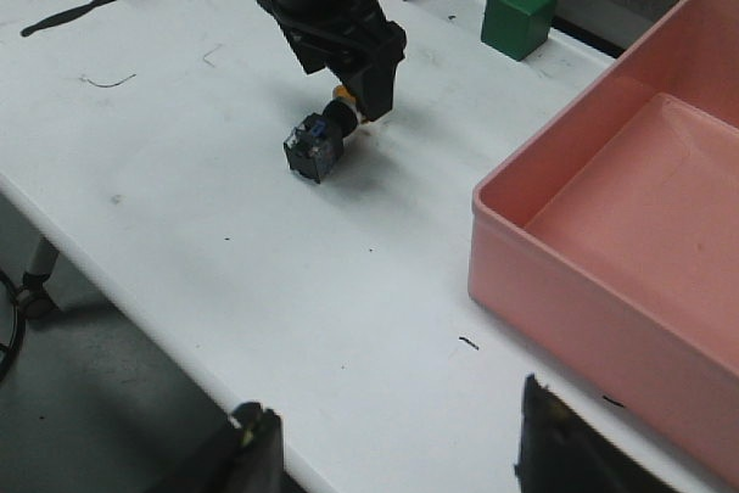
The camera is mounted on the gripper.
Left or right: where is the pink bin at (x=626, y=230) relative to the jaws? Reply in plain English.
Right, I think.
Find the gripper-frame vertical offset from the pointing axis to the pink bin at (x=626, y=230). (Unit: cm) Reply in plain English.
Shift 5.6 cm down.
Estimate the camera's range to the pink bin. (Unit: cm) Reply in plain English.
Around 45.7 cm.
